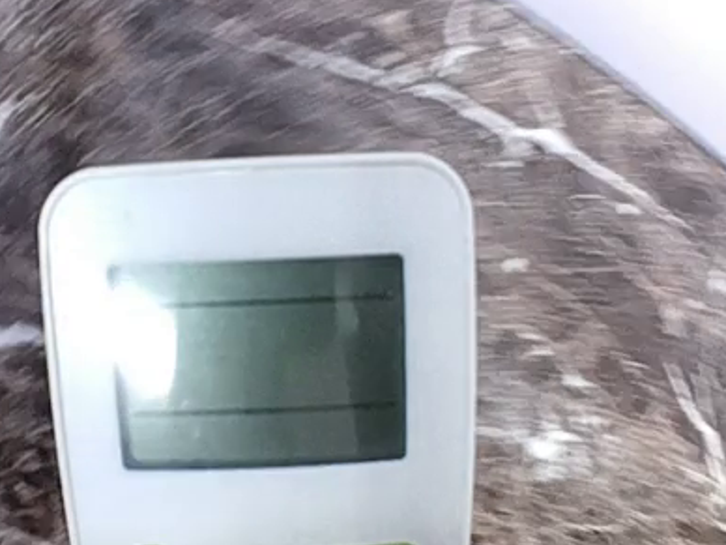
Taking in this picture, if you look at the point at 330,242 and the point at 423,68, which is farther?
the point at 423,68

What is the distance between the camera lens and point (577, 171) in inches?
13.07

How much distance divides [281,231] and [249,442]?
26 millimetres

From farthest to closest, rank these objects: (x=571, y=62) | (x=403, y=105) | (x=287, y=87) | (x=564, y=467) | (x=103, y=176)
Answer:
(x=571, y=62) > (x=403, y=105) > (x=287, y=87) > (x=564, y=467) > (x=103, y=176)

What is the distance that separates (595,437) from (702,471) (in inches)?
3.03

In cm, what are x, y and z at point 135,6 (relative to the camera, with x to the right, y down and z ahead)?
(-10.5, -12.7, 27.4)

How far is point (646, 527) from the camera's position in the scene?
26.6 cm

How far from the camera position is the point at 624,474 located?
10.70 inches

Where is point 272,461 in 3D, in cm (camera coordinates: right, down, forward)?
(-1.1, 2.3, 7.7)

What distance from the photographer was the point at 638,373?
11.67 inches

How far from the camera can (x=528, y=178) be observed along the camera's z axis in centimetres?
31.6

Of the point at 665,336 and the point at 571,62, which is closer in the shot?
the point at 665,336

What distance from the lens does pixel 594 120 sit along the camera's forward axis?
0.354 m

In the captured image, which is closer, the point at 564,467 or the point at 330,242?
the point at 330,242

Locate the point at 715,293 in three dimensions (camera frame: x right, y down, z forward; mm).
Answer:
(208, 13, 341)

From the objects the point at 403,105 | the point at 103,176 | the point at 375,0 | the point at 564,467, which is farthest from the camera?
the point at 375,0

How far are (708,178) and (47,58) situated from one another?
1.282ft

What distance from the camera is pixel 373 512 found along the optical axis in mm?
79

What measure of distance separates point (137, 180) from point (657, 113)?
1.307ft

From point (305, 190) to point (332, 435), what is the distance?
0.030 metres

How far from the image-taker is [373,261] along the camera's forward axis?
7.8cm

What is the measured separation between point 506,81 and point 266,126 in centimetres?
14.5

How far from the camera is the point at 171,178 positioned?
0.074 meters
